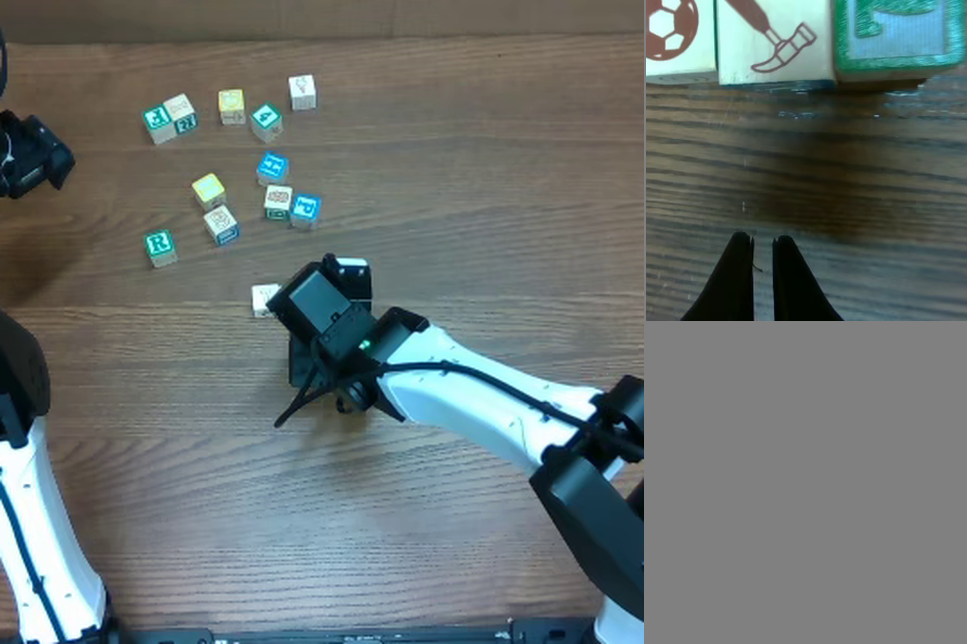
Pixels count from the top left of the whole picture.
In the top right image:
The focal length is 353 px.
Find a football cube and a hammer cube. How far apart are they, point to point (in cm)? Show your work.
Football cube: pixel (662, 18), depth ~ 9.6 cm
Hammer cube: pixel (770, 22), depth ~ 9.0 cm
Difference across the image ~ 2.9 cm
Depth difference = 9.6 - 9.0 = 0.6 cm
Straight-line distance = sqrt(difference across the image**2 + depth difference**2) = sqrt(2.9**2 + 0.6**2) = 3.0 cm
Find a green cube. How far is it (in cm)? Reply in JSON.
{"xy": [899, 9], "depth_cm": 8.4}
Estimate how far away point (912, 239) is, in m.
0.113
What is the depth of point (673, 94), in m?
0.128
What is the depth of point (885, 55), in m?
0.085
